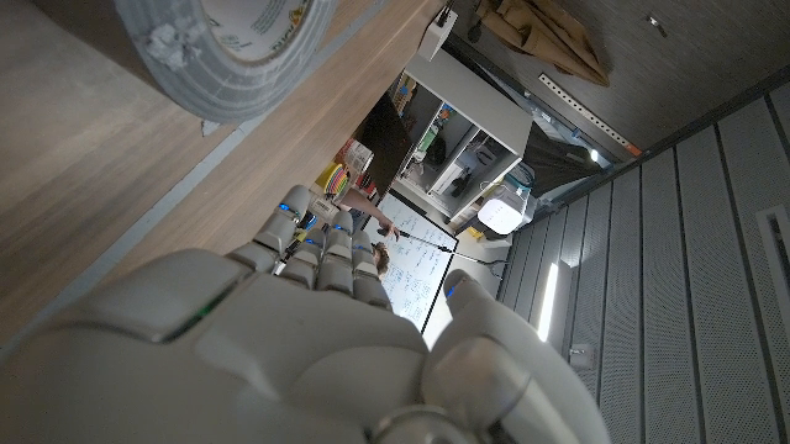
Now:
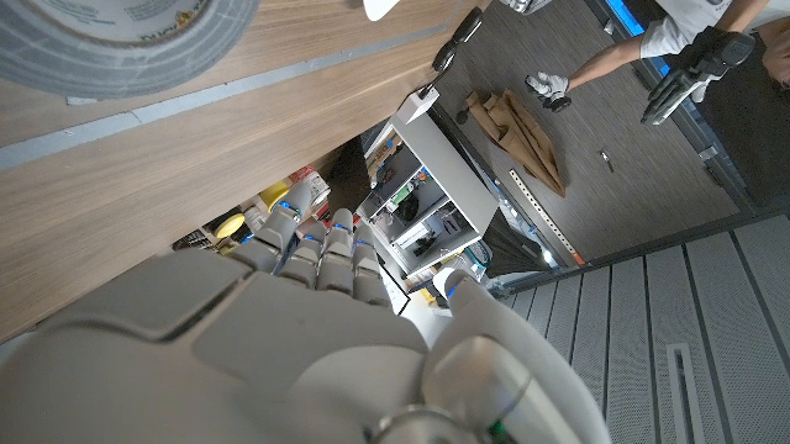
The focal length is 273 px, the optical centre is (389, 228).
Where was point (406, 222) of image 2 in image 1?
[437, 167]
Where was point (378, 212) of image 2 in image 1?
[407, 165]
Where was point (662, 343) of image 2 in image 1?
[749, 211]
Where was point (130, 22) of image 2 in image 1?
[259, 37]
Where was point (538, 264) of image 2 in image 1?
[588, 169]
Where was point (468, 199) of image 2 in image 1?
[499, 122]
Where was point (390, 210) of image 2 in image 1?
[419, 159]
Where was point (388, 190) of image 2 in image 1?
[413, 140]
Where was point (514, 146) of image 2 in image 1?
[540, 46]
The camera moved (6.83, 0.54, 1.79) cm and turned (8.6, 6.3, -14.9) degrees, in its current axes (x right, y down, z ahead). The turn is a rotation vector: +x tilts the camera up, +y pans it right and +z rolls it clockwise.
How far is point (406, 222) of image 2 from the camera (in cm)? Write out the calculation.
Match in image 1: (437, 167)
Lens distortion: small
With the camera's turn undone = (437, 167) rotated by (-8.6, -6.3, 14.9) degrees = (415, 219)
Shift in x = 415 - 406 = 9 px, too small to triangulate
Estimated depth ≈ 230.4 cm
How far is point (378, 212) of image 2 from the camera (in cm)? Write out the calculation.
Match in image 1: (407, 165)
Lens distortion: small
With the camera's turn undone = (407, 165) rotated by (-8.6, -6.3, 14.9) degrees = (387, 209)
Shift in x = 387 - 378 = 9 px, too small to triangulate
Estimated depth ≈ 228.1 cm
